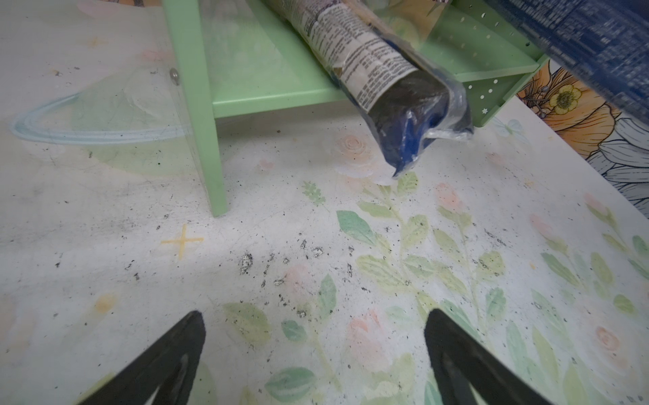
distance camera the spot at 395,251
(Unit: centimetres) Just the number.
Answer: 25.6
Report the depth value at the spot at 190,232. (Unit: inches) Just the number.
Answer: 8.4
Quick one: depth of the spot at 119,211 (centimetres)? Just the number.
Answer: 20.7
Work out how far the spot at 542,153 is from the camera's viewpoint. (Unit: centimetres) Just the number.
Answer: 47.3
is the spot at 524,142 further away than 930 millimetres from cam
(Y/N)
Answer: N
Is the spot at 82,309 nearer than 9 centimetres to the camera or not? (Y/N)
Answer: N
